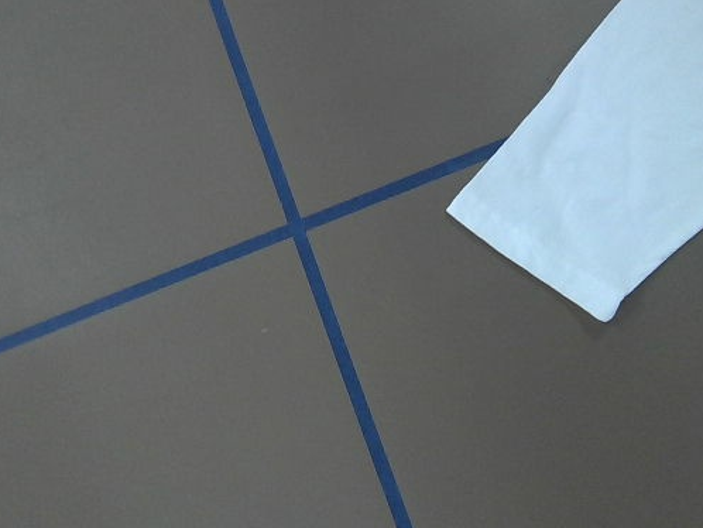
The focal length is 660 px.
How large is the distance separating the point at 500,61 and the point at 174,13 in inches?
9.84

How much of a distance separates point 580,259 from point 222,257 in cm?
24.9

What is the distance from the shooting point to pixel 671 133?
0.443 meters

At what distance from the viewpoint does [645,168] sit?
44.2cm

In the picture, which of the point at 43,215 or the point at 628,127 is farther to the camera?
the point at 43,215

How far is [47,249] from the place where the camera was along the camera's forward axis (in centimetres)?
48.9

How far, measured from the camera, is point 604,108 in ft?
1.482

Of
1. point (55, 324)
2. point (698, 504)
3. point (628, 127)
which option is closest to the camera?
point (698, 504)

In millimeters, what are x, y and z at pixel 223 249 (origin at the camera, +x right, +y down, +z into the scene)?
(-91, -11, 472)

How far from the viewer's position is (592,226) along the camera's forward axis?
0.441m

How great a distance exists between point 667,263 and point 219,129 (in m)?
0.328

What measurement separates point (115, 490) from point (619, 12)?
0.487m

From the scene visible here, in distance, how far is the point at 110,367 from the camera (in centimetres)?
47.0

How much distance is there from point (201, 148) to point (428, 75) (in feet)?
0.573

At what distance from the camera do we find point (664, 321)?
427mm

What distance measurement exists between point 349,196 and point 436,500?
0.213 m

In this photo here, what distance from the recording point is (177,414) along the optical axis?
45.9cm

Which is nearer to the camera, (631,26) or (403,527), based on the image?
(403,527)

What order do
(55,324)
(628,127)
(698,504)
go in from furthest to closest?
(55,324) → (628,127) → (698,504)

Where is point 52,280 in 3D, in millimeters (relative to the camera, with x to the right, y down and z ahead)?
(-217, 12, 485)

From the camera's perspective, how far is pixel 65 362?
47.5 cm

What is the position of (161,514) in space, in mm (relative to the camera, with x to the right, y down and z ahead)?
(-128, 169, 451)
